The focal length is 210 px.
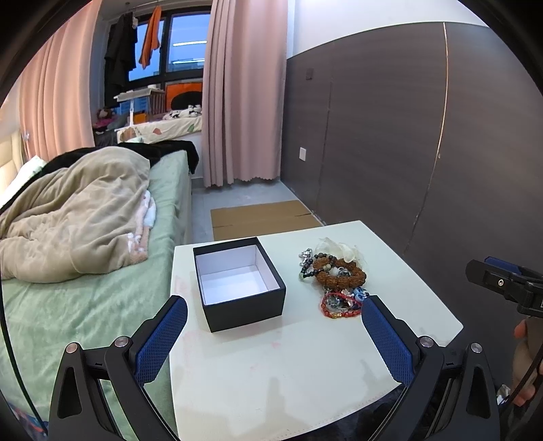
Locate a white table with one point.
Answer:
(288, 366)

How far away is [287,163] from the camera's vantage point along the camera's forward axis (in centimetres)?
173.7

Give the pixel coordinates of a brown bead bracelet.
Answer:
[339, 273]

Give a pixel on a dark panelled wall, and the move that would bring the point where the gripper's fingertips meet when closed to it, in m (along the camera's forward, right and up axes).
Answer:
[424, 153], offset (0.423, 0.535, 0.327)

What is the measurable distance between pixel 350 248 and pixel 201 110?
166.1 cm

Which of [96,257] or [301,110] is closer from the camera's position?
[96,257]

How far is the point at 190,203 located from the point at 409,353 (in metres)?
1.282

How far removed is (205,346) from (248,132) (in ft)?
5.368

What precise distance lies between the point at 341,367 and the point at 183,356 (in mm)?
197

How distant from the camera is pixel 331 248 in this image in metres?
0.378

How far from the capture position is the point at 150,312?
265 mm

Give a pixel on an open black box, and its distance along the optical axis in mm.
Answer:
(239, 283), 325 mm

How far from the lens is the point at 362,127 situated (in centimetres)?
82.8

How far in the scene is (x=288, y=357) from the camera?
0.227 m

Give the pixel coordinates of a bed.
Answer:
(78,271)

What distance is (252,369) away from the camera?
21.1 centimetres

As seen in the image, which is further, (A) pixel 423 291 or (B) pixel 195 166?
(B) pixel 195 166

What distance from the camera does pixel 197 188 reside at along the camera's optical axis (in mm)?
1737

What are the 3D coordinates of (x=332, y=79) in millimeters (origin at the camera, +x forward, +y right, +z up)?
(919, 337, 898)

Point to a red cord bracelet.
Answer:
[338,305]

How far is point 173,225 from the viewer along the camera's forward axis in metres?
0.514

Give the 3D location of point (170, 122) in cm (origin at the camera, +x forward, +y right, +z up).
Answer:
(137.7, -84.5, 93.1)

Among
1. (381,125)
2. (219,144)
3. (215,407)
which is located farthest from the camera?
(219,144)
